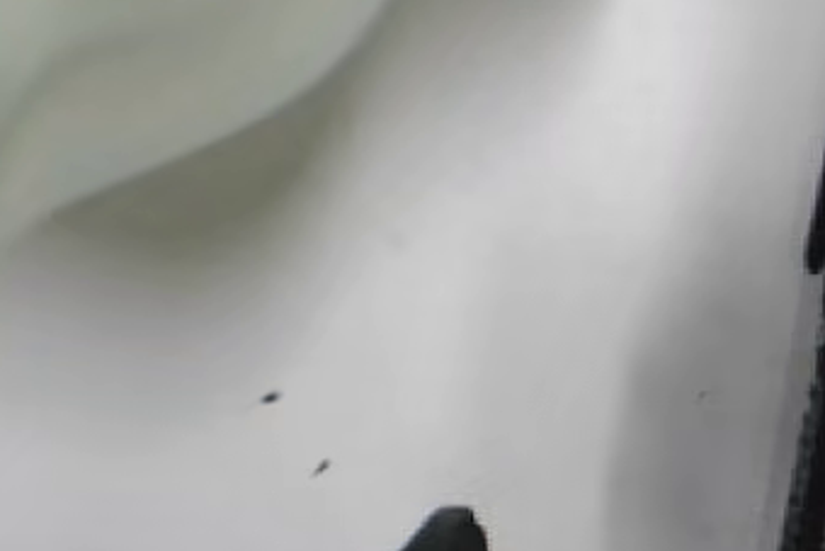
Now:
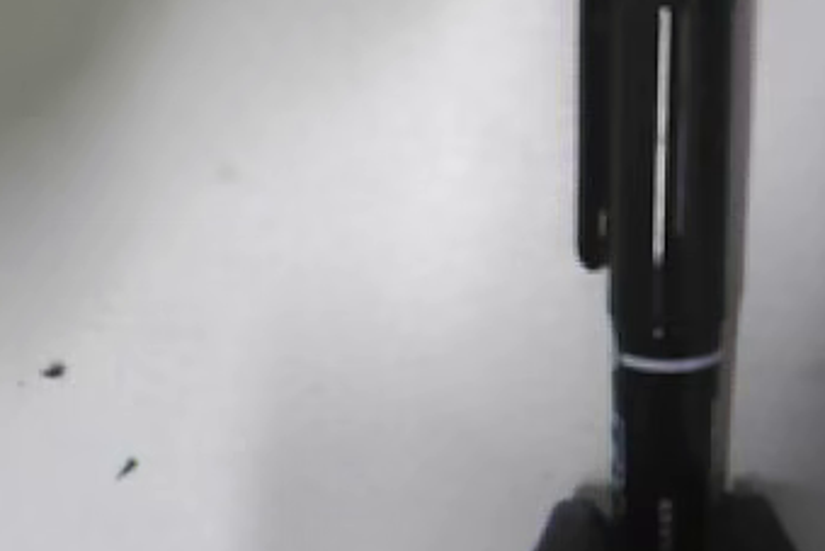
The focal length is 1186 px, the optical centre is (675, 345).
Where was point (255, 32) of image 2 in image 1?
[412, 143]
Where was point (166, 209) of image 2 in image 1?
[350, 271]
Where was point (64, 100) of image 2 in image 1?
[279, 199]
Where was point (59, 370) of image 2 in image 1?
[274, 396]
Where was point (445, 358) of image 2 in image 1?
[550, 365]
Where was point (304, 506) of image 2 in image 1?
[451, 483]
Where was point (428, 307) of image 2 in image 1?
[537, 329]
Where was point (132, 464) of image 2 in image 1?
[326, 465]
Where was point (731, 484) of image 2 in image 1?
moved
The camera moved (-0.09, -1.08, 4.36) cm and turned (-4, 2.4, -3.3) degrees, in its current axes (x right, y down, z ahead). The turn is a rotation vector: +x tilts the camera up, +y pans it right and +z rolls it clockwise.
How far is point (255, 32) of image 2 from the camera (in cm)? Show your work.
Same point in image 1: (412, 143)
Lens distortion: small
With the camera's turn undone = (412, 143) rotated by (4, -2.4, 3.3) degrees = (370, 37)
Disparity in x = 370 - 255 = 115 px
Pixels from centre = 370 - 675 = -305 px
Depth = (focal length * move right - pixels from centre * move ahead) / disparity = (1186 * (-0.09) - (-305) * 4.36) / 115 = (-106.74 - (-1329.8)) / 115 = 1223.06 / 115 = 10.6 cm
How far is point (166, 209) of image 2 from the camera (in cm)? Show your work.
Same point in image 1: (350, 271)
Lens distortion: small
With the camera's turn undone = (350, 271) rotated by (4, -2.4, 3.3) degrees = (301, 165)
Disparity in x = 301 - 166 = 135 px
Pixels from centre = 301 - 675 = -374 px
Depth = (focal length * move right - pixels from centre * move ahead) / disparity = (1186 * (-0.09) - (-374) * 4.36) / 135 = (-106.74 - (-1630.64)) / 135 = 1523.9 / 135 = 11.3 cm
